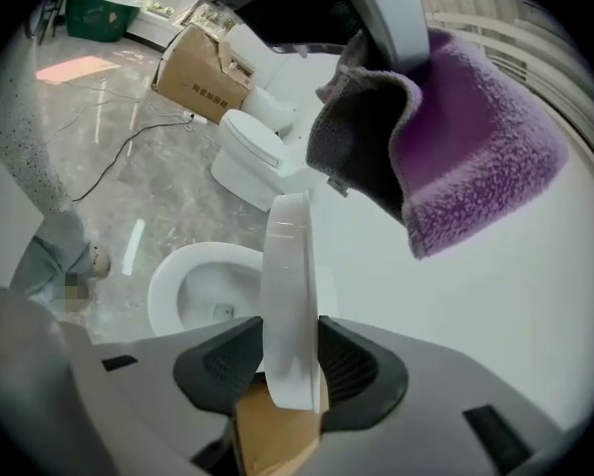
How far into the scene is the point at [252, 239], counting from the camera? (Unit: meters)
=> 1.090 m
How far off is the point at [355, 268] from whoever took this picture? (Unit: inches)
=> 33.3 in
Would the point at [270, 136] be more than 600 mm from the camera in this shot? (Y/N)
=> Y
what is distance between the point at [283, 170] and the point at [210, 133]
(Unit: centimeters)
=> 81.8 cm
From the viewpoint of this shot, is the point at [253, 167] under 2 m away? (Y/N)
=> Y
